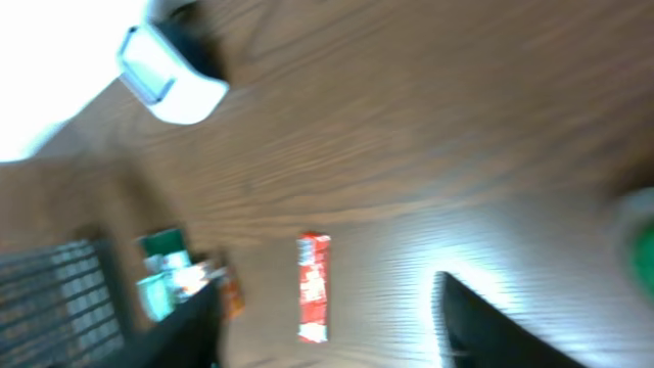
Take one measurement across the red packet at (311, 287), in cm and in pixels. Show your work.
Real size ≈ 3.7 cm
Edges: (299, 287), (326, 287)
Apparent size = 326 - 299 = 27 px
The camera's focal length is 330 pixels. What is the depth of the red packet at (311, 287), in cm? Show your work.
Depth = focal length × real size / apparent size = 330 × 3.7 / 27 = 45.2 cm
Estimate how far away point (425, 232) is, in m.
0.343
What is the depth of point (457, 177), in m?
0.316
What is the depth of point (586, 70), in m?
0.252
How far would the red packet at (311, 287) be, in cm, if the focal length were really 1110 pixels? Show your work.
Depth = focal length × real size / apparent size = 1110 × 3.7 / 27 = 152.1 cm
